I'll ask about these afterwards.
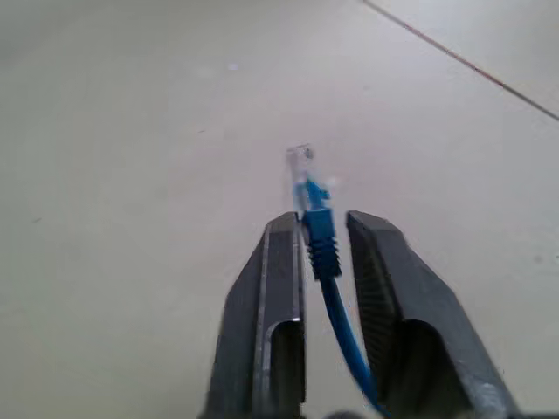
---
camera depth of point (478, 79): 0.187m.
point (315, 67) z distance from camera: 0.195m.
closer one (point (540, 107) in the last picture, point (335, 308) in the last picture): Point (335, 308) in the last picture.
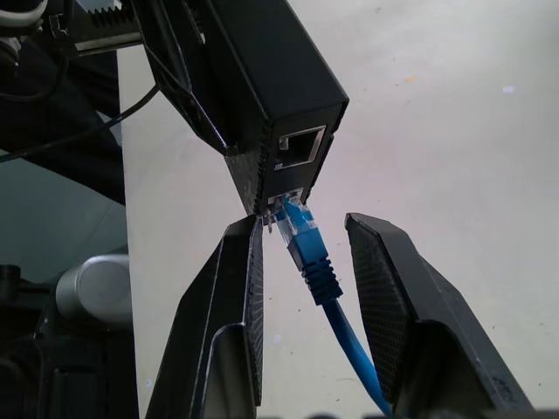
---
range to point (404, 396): 0.067m.
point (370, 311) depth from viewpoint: 0.082m.
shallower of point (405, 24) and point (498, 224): Point (498, 224).
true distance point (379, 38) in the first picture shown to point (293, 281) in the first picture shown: 0.187m.
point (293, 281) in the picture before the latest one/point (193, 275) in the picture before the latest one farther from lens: Point (193, 275) in the picture before the latest one.
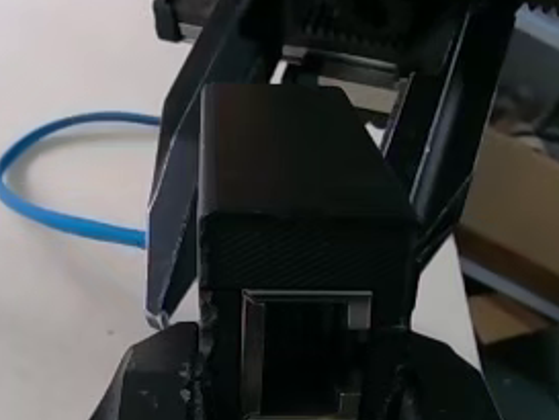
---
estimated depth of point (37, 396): 0.242m.
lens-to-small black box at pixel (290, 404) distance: 0.081m.
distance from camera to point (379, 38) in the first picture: 0.203m.
